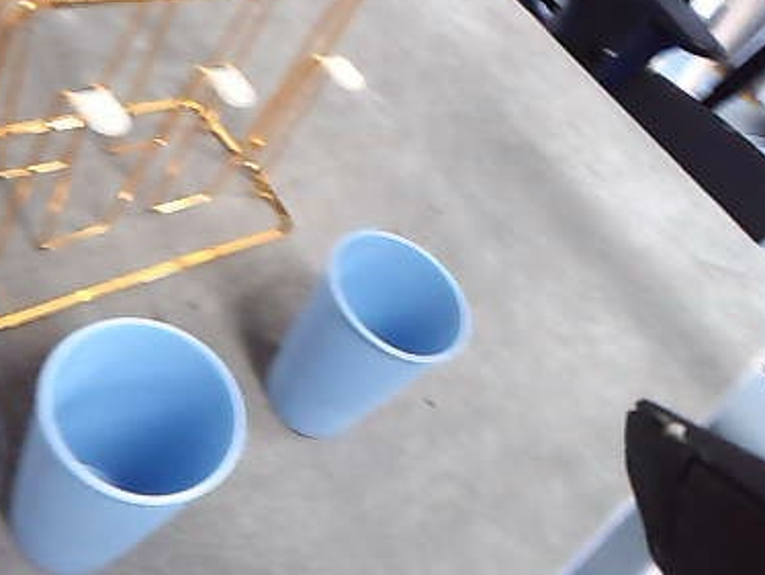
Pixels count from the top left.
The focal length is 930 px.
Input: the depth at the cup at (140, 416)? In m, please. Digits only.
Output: 0.429
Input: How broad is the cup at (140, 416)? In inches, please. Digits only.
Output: 4.4
